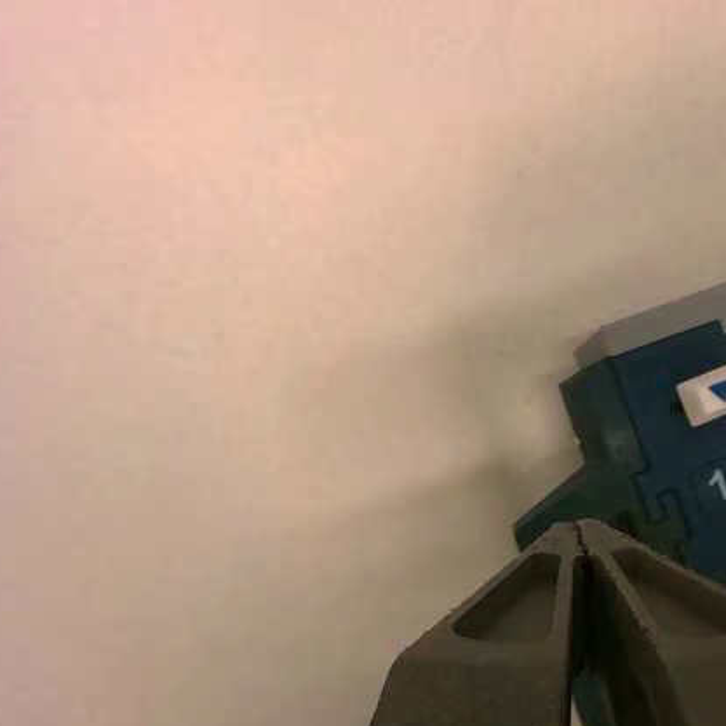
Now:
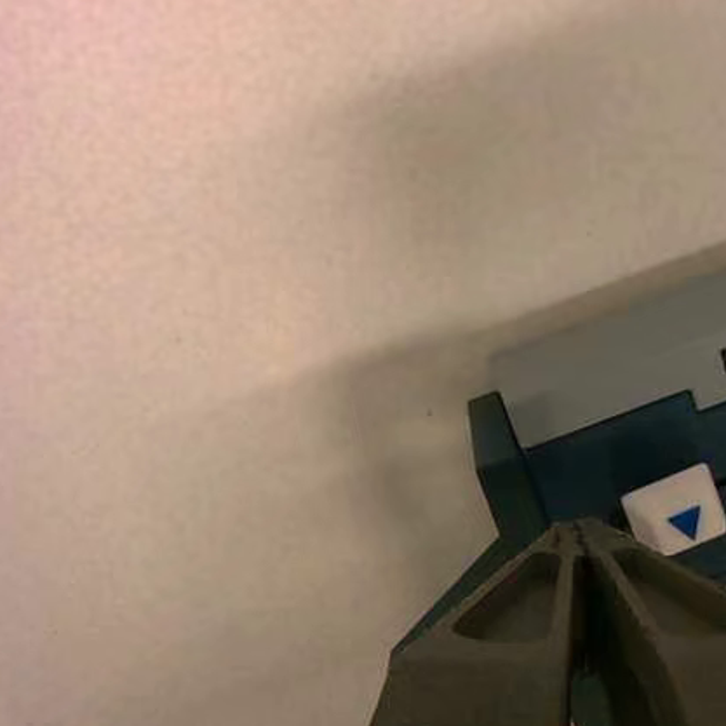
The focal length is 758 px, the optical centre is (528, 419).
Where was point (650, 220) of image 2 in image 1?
[687, 263]
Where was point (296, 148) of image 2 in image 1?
[442, 214]
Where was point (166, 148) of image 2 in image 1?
[355, 214]
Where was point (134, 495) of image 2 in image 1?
[308, 457]
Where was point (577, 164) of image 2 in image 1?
[634, 225]
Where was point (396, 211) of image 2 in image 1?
[508, 256]
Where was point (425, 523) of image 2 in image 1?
[522, 486]
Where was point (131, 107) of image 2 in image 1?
[335, 187]
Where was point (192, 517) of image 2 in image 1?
[348, 476]
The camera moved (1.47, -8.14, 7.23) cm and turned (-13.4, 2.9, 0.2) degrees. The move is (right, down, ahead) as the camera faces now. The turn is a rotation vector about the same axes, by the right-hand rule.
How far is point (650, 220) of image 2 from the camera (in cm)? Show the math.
In image 1: (687, 263)
Lens distortion: small
With the camera's turn undone = (687, 263) rotated by (13.4, -2.9, -0.2) degrees = (657, 67)
Parallax in y = 67 − 220 = -153 px
Pixels from centre = 67 − 419 = -352 px
Depth = (focal length × move down − pixels from centre × move ahead) / parallax = (758 × (-8.14) − (-352) × 7.23) / (-153) = (-6170.12 − (-2544.96)) / (-153) = -3625.16 / (-153) = 23.7 cm
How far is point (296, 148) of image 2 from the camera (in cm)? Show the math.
In image 1: (442, 214)
Lens distortion: small
With the camera's turn undone = (442, 214) rotated by (13.4, -2.9, -0.2) degrees = (391, 5)
Parallax in y = 5 − 148 = -143 px
Pixels from centre = 5 − 419 = -414 px
Depth = (focal length × move down − pixels from centre × move ahead) / parallax = (758 × (-8.14) − (-414) × 7.23) / (-143) = (-6170.12 − (-2993.22)) / (-143) = -3176.9 / (-143) = 22.2 cm
